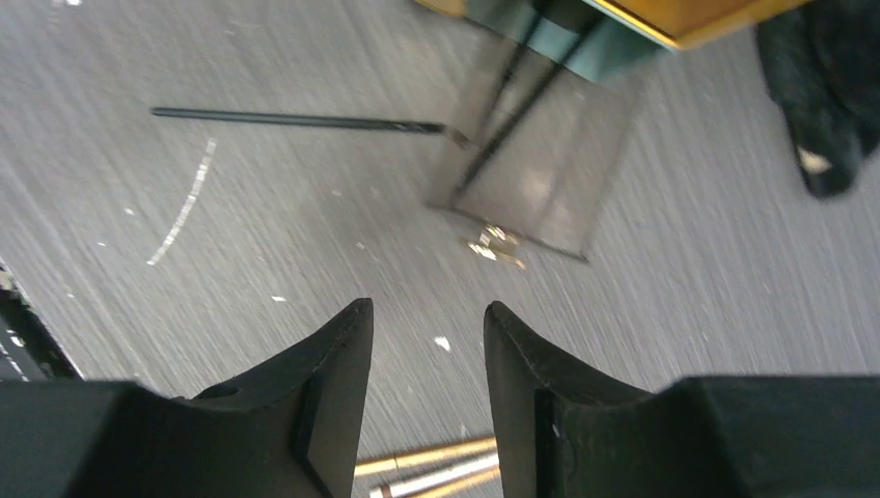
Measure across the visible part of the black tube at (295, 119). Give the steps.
Actual span ≈ 16.4 cm
Opposite edges: (150, 111), (445, 128)
Apparent span = √((445 − 150)² + (128 − 111)²) = 295 px
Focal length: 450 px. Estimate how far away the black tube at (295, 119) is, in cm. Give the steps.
Depth = focal length × actual span / apparent span = 450 × 16.4 / 295 = 25.0 cm
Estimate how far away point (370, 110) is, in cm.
26.7
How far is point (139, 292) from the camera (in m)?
0.251
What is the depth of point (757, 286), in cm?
34.2
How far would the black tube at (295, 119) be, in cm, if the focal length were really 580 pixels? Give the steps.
Depth = focal length × actual span / apparent span = 580 × 16.4 / 295 = 32.2 cm
